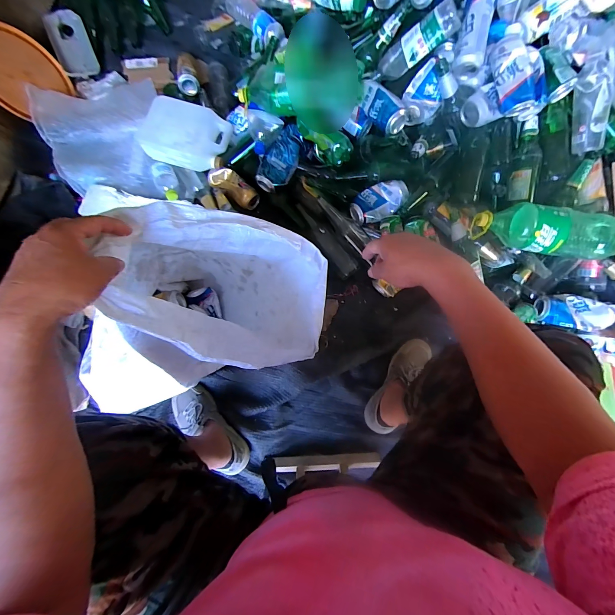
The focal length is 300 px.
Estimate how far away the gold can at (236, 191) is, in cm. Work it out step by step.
Endpoints: (209, 170), (258, 204)
True span ≈ 17.7 cm
Span in pixels = √((258 - 209)² + (204 - 170)²) = 60 px
Depth = focal length × true span / span in pixels = 300 × 17.7 / 60 = 88.5 cm
